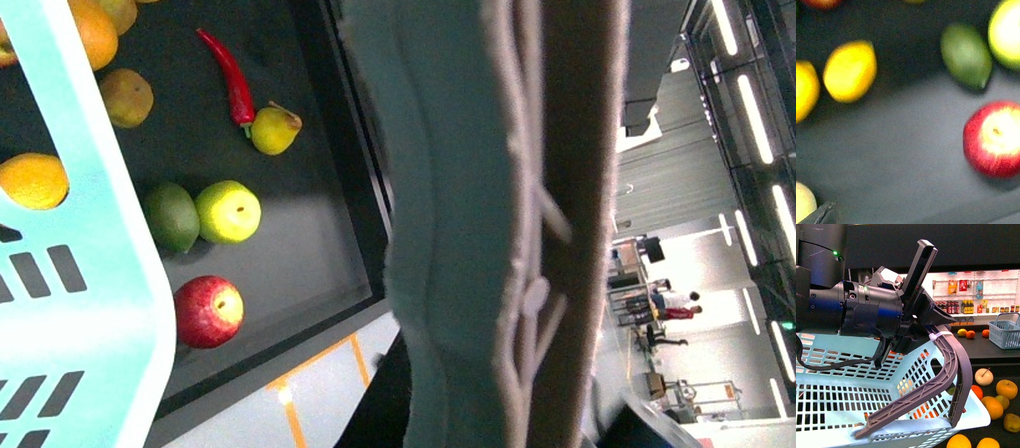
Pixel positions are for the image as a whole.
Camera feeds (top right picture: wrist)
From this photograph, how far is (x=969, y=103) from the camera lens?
0.379 metres

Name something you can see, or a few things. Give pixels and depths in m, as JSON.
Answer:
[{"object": "shelf", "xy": [890, 157], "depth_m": 0.394}, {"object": "lemon", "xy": [849, 71], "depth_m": 0.413}, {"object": "glossy red apple", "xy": [1000, 138], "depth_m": 0.306}]

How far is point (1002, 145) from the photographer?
30.3cm

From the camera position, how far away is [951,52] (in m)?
0.366

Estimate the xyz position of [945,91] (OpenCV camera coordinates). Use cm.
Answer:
(4.8, -2.5, 39.7)

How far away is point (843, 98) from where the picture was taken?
426mm

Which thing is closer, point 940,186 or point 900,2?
point 940,186

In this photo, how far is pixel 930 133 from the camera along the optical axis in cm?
38.5

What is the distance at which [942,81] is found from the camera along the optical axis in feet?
1.322

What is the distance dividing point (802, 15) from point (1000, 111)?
344 mm

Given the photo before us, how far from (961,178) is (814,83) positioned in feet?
0.774

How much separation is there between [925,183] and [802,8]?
13.03 inches

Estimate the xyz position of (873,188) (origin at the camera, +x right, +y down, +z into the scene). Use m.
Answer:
(-0.042, 0.094, 0.386)

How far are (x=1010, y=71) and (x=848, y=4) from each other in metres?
0.263

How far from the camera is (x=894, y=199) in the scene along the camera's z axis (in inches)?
14.60

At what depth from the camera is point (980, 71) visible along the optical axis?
0.358 metres

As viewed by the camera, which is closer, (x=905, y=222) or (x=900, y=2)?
(x=905, y=222)
